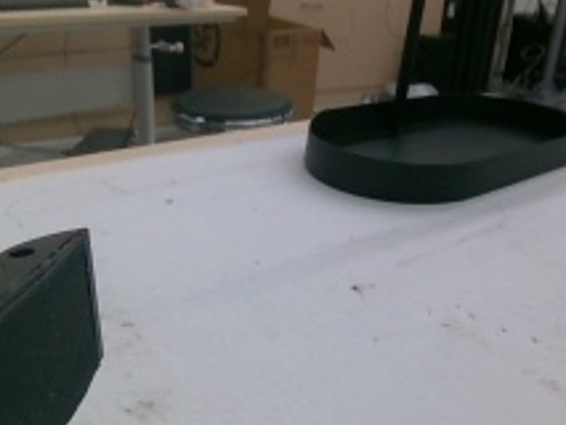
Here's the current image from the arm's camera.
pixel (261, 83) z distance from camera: 2301 mm.
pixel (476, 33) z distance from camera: 2683 mm.
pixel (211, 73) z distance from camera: 2517 mm.
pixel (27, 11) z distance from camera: 1475 mm.
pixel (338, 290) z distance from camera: 299 mm.
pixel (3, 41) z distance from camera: 2140 mm.
